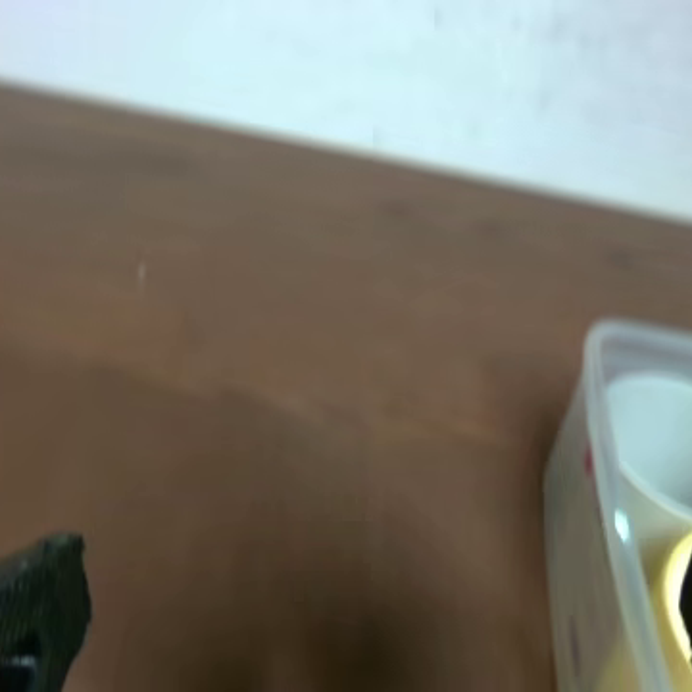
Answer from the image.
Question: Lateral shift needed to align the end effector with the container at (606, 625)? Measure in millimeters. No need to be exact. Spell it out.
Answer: seventy-five millimetres right

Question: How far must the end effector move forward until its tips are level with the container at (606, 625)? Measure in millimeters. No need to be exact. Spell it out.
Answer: seventy-one millimetres

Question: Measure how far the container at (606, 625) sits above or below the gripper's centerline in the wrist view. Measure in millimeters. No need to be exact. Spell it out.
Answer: ninety-eight millimetres down

